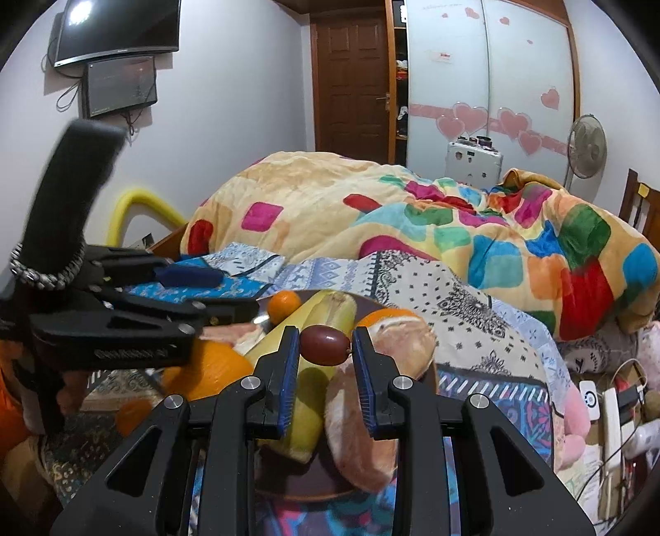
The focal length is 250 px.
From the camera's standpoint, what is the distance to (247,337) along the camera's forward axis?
0.203 metres

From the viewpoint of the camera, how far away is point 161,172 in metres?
1.093

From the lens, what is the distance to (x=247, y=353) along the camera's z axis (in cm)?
17.3

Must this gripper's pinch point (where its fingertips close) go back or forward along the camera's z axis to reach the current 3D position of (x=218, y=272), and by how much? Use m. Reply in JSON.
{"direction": "forward", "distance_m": 0.066}

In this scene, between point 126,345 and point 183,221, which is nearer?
point 126,345

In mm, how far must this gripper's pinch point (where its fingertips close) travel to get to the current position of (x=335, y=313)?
38

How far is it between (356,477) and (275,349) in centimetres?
9.9

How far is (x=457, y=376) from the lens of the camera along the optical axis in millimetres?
179

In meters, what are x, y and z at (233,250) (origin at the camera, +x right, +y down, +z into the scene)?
(-0.172, -0.045, 0.471)

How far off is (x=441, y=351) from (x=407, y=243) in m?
0.240

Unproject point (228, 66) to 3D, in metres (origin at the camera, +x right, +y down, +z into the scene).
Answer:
(-0.644, -1.424, 1.228)

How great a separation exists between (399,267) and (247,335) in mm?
235

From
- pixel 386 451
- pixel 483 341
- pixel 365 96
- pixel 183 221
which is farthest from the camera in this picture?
pixel 365 96

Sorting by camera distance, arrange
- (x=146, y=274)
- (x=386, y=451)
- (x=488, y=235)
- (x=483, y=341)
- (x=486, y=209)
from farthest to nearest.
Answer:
(x=486, y=209) → (x=488, y=235) → (x=483, y=341) → (x=146, y=274) → (x=386, y=451)

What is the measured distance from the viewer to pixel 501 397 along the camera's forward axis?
0.152 meters

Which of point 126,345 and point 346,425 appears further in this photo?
point 346,425

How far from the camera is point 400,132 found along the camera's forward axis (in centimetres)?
168.2

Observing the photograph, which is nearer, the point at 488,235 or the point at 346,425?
the point at 346,425

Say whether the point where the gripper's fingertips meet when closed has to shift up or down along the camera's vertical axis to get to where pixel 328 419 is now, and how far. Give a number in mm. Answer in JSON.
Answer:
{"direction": "down", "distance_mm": 39}

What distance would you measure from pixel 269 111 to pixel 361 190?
5.705ft

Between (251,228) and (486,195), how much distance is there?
84.3cm

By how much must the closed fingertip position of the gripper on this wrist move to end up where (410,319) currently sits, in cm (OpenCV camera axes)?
(4.9, -1.0, 1.0)

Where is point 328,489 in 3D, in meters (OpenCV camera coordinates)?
(0.003, 0.118, 0.102)

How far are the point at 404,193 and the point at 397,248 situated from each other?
1.310 ft

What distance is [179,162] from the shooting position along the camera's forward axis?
3.885ft

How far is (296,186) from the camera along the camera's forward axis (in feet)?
2.124

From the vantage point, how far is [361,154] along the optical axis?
94.09 inches
